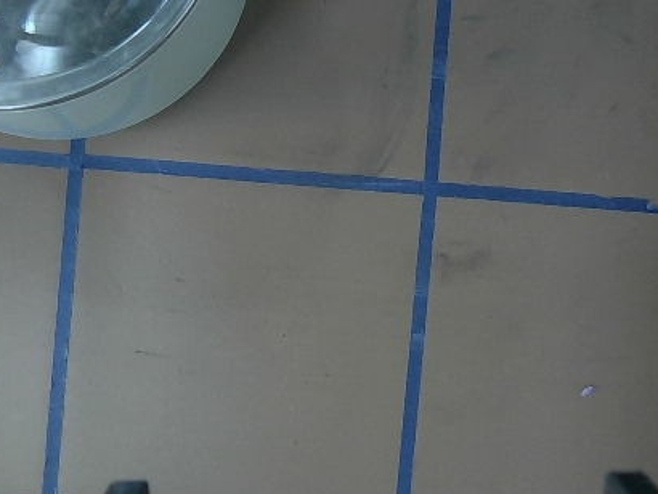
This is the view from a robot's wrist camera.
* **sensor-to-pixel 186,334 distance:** 51cm.
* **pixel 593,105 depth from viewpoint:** 51cm.
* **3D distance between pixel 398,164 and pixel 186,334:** 19cm.
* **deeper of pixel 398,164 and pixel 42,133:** Pixel 398,164.
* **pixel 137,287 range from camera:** 51cm.
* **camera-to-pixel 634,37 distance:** 51cm.
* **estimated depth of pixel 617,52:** 51cm.
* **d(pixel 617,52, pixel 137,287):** 37cm.
